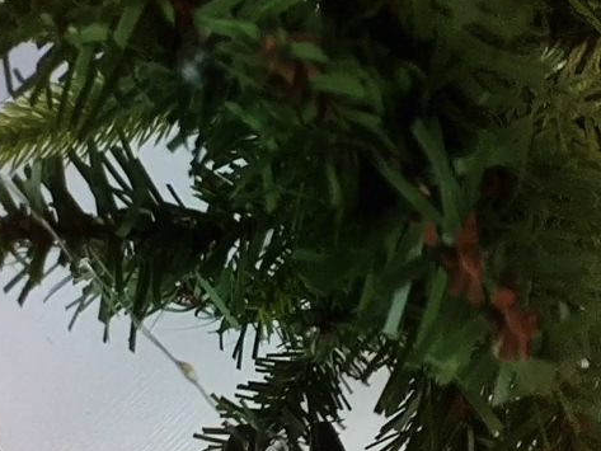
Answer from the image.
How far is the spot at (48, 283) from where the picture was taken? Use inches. About 14.2in from the camera.
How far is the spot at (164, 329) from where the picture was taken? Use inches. About 13.4in from the camera.
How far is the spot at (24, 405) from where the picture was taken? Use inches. About 12.3in from the camera.
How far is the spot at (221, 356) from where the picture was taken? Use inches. About 13.0in from the camera.
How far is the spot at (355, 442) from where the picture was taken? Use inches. About 11.7in from the camera.
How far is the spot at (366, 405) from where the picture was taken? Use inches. About 12.1in from the camera.
